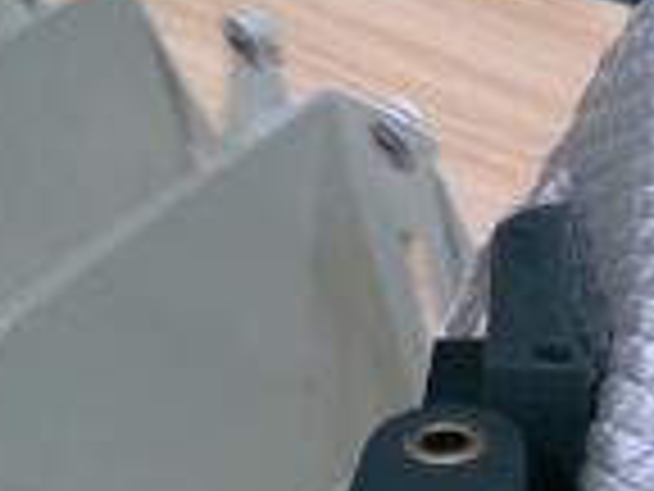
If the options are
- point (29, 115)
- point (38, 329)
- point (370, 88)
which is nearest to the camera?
point (38, 329)

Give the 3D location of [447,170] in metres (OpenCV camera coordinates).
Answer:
(0.048, -0.029, 0.387)

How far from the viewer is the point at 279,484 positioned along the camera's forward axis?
0.215m

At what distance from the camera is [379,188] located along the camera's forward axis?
7.46 inches

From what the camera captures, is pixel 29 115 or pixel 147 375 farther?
pixel 29 115

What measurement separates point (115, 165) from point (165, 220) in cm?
7.1

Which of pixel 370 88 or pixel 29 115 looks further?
pixel 370 88

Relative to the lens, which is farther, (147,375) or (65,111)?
(65,111)

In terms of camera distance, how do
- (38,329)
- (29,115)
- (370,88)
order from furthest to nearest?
1. (370,88)
2. (29,115)
3. (38,329)

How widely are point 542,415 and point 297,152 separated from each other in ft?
0.364

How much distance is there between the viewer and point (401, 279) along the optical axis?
205mm

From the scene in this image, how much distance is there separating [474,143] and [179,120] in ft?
0.584

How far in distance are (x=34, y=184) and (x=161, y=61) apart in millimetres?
39

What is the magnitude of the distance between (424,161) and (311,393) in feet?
0.196

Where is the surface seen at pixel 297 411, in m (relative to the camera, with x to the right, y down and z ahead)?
(-0.005, 0.034, 0.210)

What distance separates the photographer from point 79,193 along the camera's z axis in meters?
0.234

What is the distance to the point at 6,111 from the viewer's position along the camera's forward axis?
213 mm

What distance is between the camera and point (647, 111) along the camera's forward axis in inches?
3.41

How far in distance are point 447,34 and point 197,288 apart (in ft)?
0.983

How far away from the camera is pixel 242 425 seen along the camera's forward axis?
202 mm

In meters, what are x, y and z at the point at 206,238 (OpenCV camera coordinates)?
(-0.019, -0.001, 0.177)

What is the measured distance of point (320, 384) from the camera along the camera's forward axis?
0.692 ft

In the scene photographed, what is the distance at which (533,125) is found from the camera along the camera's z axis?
395 millimetres
